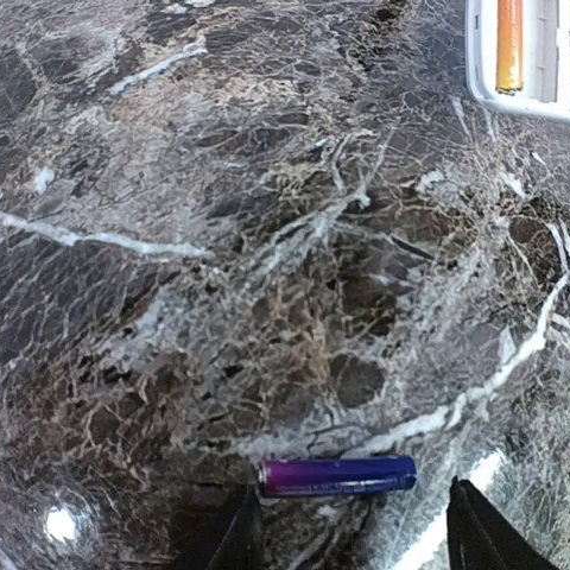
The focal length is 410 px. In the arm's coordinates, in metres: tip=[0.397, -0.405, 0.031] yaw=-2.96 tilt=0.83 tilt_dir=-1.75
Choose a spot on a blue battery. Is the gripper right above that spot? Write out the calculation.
Blue battery: pixel (336, 476)
Spot straight below the gripper: (346, 498)
Error right in the picture ≈ -0.004 m
Error up in the picture ≈ 0.007 m
Picture right, in the arm's axes = (cos(yaw), sin(yaw)) = (cos(-2.96), sin(-2.96)) = (-0.984, -0.181)
Picture up, in the arm's axes = (-sin(yaw), cos(yaw)) = (0.181, -0.984)
Move = error right × picture right + error up × picture up = -0.004 × (-0.984, -0.181) + 0.007 × (0.181, -0.984) = (0.005, -0.006) m
Target = tip + move = (0.397, -0.405) + (0.005, -0.006) = (0.402, -0.411) m
Distance to move = √(0.005² + (-0.006)²) = 0.008 m
Lined up (within 0.02 m)? 0.008 < 0.02, so yes
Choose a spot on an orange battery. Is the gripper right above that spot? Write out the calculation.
Orange battery: pixel (510, 45)
Spot straight below the gripper: (346, 498)
Error right in the picture ≈ 0.032 m
Error up in the picture ≈ 0.120 m
Picture right, in the arm's axes = (cos(yaw), sin(yaw)) = (cos(-2.96), sin(-2.96)) = (-0.984, -0.181)
Picture up, in the arm's axes = (-sin(yaw), cos(yaw)) = (0.181, -0.984)
Move = error right × picture right + error up × picture up = 0.032 × (-0.984, -0.181) + 0.120 × (0.181, -0.984) = (-0.010, -0.124) m
Target = tip + move = (0.397, -0.405) + (-0.010, -0.124) = (0.387, -0.529) m
Distance to move = √((-0.010)² + (-0.124)²) = 0.124 m
Lined up (within 0.02 m)? 0.124 ≥ 0.02, so no
